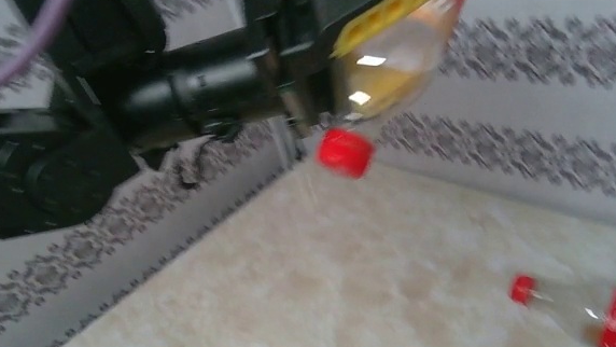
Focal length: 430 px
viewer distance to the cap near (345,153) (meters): 0.224
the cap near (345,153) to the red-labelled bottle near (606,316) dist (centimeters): 30.2
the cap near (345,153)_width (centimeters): 2.8
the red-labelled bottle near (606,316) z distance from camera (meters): 0.362
